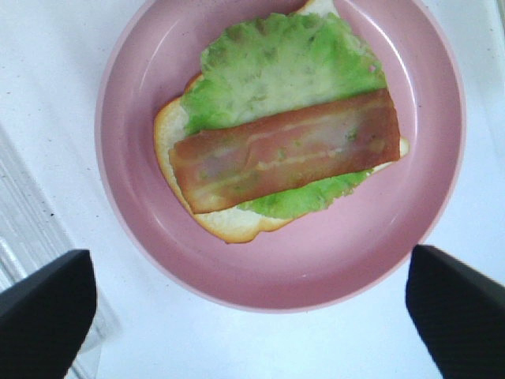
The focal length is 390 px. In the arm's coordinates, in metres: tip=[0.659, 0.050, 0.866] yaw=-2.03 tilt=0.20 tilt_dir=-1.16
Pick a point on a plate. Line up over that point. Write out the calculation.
Plate: pixel (335, 252)
Spot straight below the gripper: (225, 192)
Error right in the picture ≈ 0.077 m
Error up in the picture ≈ -0.049 m
Picture right, in the arm's axes = (cos(yaw), sin(yaw)) = (cos(-2.03), sin(-2.03)) = (-0.443, -0.896)
Picture up, in the arm's axes = (-sin(yaw), cos(yaw)) = (0.896, -0.443)
Move = error right × picture right + error up × picture up = 0.077 × (-0.443, -0.896) + (-0.049) × (0.896, -0.443) = (-0.078, -0.047) m
Goal = tip + move = (0.659, 0.050) + (-0.078, -0.047) = (0.581, 0.003) m
Length of the move = √((-0.078)² + (-0.047)²) = 0.091 m
Lined up before the move (within 0.02 m)? 0.091 ≥ 0.02, so no
